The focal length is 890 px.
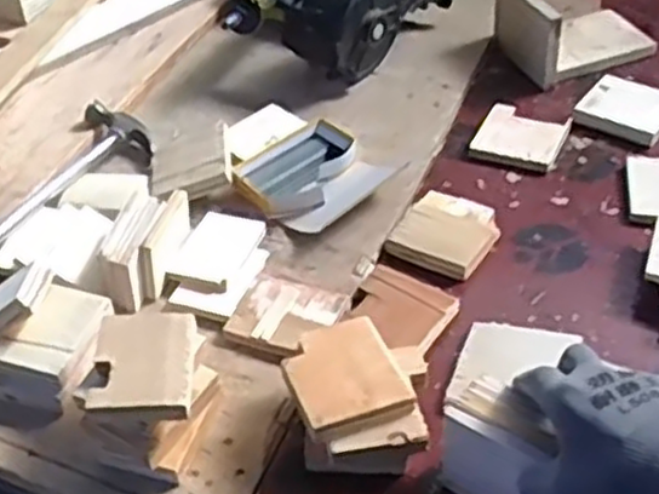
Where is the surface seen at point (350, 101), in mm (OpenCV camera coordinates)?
(24, -164, 1001)

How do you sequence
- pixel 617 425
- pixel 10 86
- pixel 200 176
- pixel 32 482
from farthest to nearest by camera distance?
1. pixel 10 86
2. pixel 200 176
3. pixel 32 482
4. pixel 617 425

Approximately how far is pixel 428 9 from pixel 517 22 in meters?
0.133

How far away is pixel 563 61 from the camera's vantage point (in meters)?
1.111

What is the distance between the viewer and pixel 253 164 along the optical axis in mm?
928

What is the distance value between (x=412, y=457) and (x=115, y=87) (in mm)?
577

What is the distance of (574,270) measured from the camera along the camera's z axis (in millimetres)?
830

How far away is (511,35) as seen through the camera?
41.73 inches

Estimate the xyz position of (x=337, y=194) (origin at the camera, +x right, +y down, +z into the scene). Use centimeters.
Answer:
(0.8, -5.3, 89.2)

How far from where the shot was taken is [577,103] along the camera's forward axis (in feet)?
3.289

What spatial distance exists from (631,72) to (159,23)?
578 millimetres

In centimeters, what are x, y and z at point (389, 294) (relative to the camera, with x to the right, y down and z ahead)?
(5.3, 4.2, 78.9)

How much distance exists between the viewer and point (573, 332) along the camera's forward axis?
0.760m

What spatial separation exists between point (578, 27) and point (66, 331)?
0.735 metres

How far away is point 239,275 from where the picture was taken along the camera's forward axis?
81.4 centimetres

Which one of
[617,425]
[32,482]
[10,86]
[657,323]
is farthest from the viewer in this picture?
[10,86]

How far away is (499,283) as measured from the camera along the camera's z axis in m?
0.818

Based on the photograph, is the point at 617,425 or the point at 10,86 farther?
the point at 10,86

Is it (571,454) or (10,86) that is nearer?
(571,454)

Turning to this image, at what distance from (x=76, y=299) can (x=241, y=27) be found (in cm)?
40.5

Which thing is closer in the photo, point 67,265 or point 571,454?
point 571,454

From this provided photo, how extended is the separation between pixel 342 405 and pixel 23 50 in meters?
0.641

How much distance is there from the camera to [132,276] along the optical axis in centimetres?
76.3
